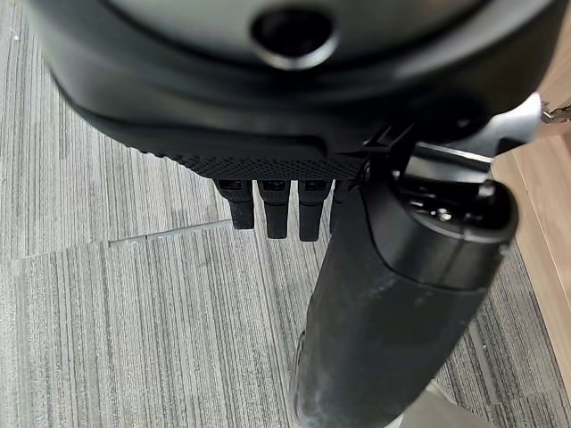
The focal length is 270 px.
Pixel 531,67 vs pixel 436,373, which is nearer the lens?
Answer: Pixel 531,67.
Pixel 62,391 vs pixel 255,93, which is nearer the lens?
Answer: Pixel 255,93.
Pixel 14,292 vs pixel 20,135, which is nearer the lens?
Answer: Pixel 14,292.
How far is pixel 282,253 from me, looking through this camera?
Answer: About 19.9 inches.
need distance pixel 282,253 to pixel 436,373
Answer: About 17.4 inches.
